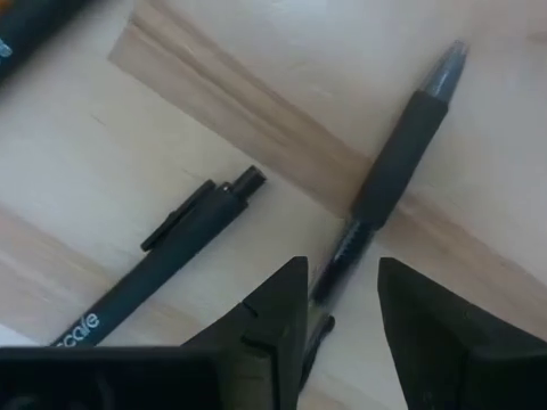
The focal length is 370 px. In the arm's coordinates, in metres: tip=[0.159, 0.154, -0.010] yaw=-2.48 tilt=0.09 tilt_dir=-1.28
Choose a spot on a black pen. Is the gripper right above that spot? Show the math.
Black pen: at (425, 112)
Where the gripper would land: (343, 261)
Offset right in the image ≈ 0.023 m
Offset up in the image ≈ 0.044 m
Image right, in the arm's axes = (cos(yaw), sin(yaw)) = (cos(-2.48), sin(-2.48)) = (-0.789, -0.614)
Image up, in the arm's axes = (-sin(yaw), cos(yaw)) = (0.614, -0.789)
Move = offset right × image right + offset up × image up = 0.023 × (-0.789, -0.614) + 0.044 × (0.614, -0.789) = (0.009, -0.049) m
Goal = tip + move = (0.159, 0.154) + (0.009, -0.049) = (0.168, 0.105) m
Distance to move = √(0.009² + (-0.049)²) = 0.050 m
Lined up (within 0.02 m)? 0.050 ≥ 0.02, so no
